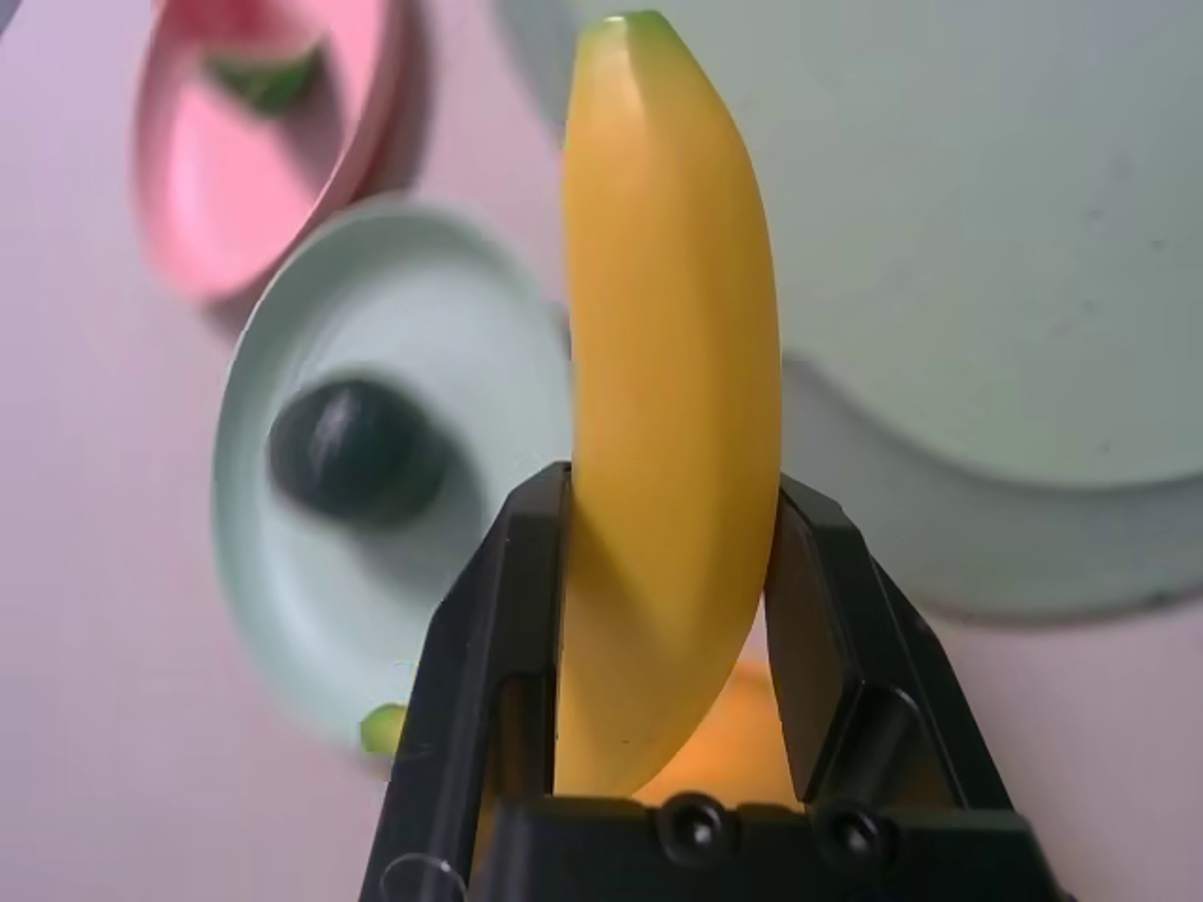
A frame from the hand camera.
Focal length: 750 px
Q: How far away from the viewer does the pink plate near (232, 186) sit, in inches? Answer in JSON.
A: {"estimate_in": 14.0}
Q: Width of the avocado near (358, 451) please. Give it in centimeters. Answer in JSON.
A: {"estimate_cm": 5.6}
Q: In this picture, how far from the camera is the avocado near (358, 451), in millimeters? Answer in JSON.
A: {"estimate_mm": 231}
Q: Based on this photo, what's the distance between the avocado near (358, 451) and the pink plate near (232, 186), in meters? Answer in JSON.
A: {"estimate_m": 0.205}
